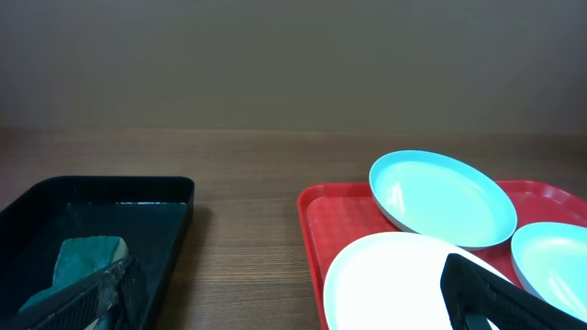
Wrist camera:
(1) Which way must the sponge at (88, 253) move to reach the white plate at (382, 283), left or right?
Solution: right
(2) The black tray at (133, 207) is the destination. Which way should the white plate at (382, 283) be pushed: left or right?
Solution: left
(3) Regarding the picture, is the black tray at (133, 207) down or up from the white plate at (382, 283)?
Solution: up
